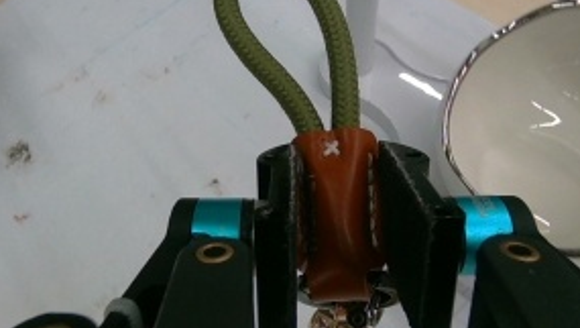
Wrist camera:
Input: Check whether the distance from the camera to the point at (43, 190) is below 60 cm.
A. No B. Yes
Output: B
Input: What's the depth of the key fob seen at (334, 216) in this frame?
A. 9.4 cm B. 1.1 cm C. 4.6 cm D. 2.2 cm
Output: A
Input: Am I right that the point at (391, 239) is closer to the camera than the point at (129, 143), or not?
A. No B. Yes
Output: B
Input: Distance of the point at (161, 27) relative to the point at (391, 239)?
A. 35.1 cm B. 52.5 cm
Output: A
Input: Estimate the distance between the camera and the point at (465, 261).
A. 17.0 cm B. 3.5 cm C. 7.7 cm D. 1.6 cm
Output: C
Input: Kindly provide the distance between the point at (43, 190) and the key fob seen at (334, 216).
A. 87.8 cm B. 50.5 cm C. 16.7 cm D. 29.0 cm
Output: D
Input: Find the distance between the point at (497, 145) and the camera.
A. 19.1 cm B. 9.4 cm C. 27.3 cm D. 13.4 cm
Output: C
